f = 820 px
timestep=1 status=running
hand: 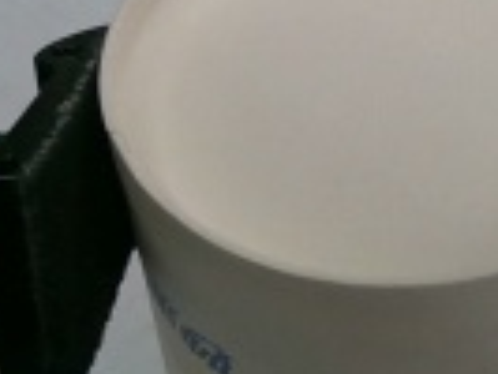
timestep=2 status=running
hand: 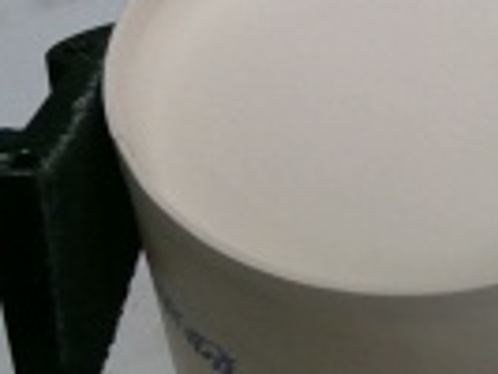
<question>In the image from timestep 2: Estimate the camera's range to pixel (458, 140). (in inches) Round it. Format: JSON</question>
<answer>{"answer_in": 3}</answer>
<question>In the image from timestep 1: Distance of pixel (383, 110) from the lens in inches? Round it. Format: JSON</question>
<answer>{"answer_in": 3}</answer>
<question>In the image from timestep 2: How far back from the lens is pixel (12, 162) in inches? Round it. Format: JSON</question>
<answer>{"answer_in": 3}</answer>
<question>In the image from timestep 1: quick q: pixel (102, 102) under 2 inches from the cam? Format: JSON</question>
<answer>{"answer": false}</answer>
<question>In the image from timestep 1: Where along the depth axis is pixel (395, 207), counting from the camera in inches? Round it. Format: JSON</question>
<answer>{"answer_in": 3}</answer>
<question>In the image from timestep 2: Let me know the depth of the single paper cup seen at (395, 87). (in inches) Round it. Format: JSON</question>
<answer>{"answer_in": 3}</answer>
